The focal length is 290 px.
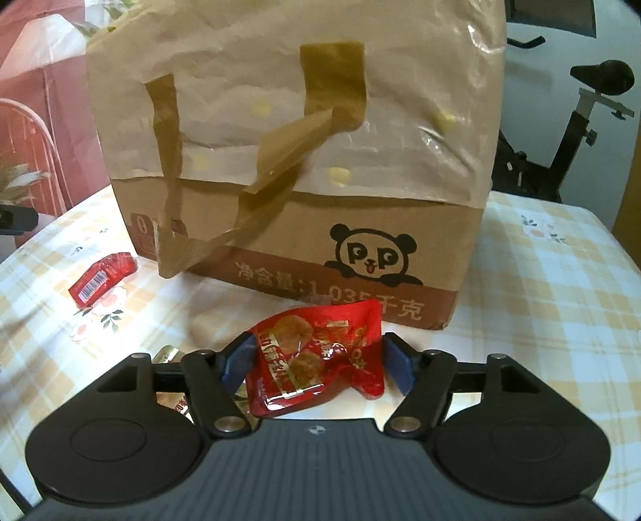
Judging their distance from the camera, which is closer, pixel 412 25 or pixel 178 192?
pixel 412 25

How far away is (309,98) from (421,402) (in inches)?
4.97

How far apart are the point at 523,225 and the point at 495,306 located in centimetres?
15.9

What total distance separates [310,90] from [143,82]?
0.121m

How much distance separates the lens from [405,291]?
0.165 m

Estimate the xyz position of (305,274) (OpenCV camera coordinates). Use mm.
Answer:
(-8, 6, 187)

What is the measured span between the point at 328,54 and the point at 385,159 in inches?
2.12

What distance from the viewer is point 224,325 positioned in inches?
7.59

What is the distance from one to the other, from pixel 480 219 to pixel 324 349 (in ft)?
0.316

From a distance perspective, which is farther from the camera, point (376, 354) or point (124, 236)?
point (124, 236)

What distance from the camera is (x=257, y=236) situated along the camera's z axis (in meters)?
0.184

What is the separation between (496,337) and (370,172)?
0.133m

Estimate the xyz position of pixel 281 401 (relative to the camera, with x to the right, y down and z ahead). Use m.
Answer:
(-0.016, 0.059, 0.120)

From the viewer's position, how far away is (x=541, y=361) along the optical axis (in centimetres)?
14.3

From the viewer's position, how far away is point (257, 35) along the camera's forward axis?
107 millimetres

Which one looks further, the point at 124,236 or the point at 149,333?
the point at 124,236

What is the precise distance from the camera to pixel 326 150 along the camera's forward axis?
13.0 centimetres

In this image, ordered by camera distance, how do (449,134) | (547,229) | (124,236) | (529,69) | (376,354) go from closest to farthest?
(449,134)
(376,354)
(547,229)
(124,236)
(529,69)

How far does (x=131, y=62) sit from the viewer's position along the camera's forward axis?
5.33 inches

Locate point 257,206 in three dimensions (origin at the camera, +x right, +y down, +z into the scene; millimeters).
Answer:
(-33, -32, 157)

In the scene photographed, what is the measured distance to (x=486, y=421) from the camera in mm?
51

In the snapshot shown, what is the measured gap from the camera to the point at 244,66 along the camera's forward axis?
0.120m

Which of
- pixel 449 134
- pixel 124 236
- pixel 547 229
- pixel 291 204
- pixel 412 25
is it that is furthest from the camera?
pixel 124 236
